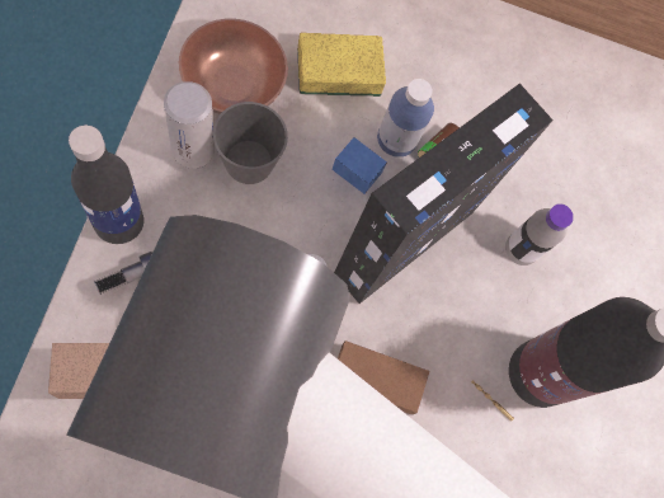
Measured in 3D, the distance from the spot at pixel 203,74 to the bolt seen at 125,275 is 293 mm.
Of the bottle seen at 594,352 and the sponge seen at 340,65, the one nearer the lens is the bottle.
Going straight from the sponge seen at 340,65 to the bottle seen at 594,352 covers 514 mm.
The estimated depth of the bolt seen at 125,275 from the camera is 922 mm.
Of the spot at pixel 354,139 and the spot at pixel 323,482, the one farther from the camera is the spot at pixel 354,139.
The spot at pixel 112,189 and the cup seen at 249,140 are 245 mm apart.
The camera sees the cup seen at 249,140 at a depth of 1015 mm.
